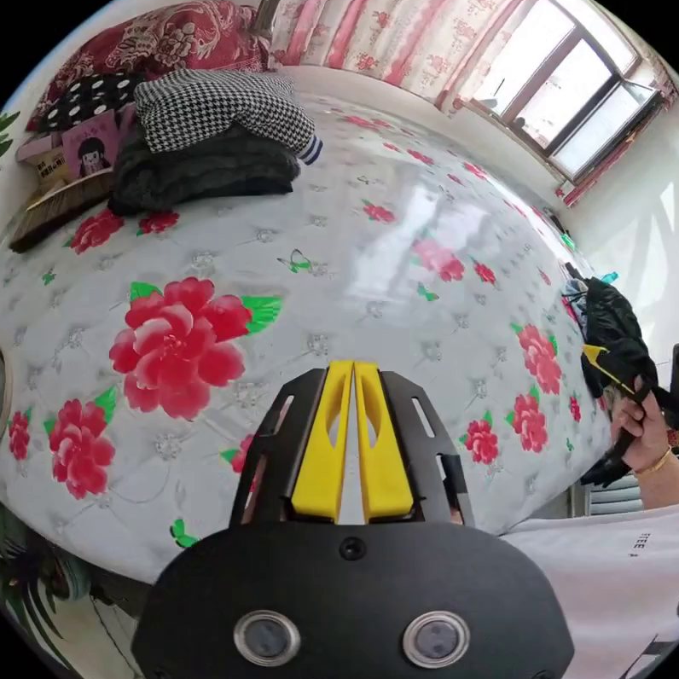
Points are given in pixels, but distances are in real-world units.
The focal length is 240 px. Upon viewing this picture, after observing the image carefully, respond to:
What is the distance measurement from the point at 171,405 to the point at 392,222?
59.8 cm

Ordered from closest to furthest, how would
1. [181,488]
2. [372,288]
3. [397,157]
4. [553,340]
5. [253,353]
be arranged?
[181,488], [253,353], [372,288], [553,340], [397,157]

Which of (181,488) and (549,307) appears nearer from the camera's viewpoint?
(181,488)

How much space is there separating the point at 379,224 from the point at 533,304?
0.563 metres

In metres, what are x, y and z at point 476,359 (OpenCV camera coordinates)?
(0.272, 0.035, 0.428)

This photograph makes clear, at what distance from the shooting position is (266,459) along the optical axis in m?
0.071

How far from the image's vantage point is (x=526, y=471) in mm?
339

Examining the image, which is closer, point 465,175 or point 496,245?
point 496,245

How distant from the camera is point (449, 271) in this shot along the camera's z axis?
1.754 feet

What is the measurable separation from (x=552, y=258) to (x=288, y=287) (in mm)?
1473

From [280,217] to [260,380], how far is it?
0.340 m

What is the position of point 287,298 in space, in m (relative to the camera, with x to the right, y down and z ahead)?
(-0.080, -0.065, 0.370)

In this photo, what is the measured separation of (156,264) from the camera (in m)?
0.335

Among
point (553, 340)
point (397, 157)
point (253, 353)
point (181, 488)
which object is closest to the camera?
point (181, 488)

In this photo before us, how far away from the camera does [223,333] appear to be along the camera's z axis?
1.034 ft

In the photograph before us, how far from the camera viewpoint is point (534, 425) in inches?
15.67

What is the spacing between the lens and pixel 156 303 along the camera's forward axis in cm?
30.6

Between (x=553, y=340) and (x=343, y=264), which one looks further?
(x=553, y=340)

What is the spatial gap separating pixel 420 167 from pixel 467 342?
0.895 meters

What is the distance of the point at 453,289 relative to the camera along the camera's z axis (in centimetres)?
50.6

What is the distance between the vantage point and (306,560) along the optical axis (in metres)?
0.039

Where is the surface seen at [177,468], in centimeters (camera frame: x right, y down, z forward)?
(-19.8, 14.6, 22.2)

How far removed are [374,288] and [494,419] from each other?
0.334 meters
